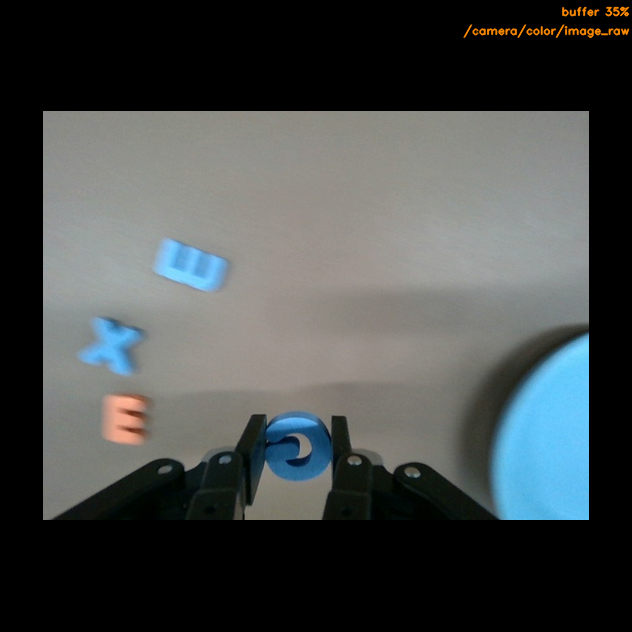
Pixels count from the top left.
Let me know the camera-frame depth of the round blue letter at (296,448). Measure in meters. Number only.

0.150

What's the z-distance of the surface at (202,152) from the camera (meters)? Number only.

0.211

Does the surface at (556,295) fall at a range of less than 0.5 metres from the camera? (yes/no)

yes

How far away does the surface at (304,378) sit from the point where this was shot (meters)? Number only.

0.230

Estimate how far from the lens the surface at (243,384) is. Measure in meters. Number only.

0.228

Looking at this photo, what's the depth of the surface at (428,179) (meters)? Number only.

0.222

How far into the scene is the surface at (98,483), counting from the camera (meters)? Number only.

0.228

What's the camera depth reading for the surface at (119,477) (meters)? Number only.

0.229

